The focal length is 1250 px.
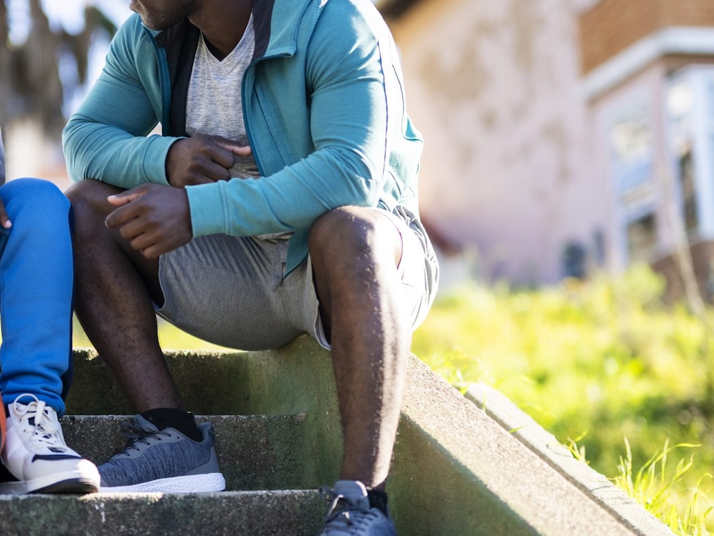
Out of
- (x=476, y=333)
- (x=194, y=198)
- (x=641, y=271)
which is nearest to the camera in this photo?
(x=194, y=198)

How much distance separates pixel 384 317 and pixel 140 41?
126cm

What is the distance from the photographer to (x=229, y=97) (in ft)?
11.7

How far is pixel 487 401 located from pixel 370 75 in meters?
1.28

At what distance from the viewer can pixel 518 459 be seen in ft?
10.2

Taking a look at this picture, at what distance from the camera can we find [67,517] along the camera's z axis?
2.81 meters

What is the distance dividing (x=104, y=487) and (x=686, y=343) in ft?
22.1

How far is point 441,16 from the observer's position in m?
20.7

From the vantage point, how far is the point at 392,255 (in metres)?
3.08

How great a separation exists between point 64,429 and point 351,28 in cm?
131

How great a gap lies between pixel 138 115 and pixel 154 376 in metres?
0.84

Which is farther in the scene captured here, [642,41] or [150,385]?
[642,41]

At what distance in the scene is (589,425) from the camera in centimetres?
816

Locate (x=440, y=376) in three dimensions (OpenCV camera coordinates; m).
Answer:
(0.23, 0.30, 3.50)

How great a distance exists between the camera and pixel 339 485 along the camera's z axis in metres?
2.86

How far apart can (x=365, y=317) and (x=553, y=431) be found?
17.7 ft

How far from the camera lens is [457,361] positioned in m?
5.05

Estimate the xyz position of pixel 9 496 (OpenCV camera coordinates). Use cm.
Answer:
(-78, 51, 276)

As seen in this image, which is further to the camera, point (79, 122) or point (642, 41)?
point (642, 41)

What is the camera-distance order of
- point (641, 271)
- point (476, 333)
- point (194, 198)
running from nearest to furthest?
point (194, 198) < point (476, 333) < point (641, 271)

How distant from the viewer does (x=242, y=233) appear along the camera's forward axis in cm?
314

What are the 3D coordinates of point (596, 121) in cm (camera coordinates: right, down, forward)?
(309, -191, 1660)

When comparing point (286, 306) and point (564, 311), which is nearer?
point (286, 306)
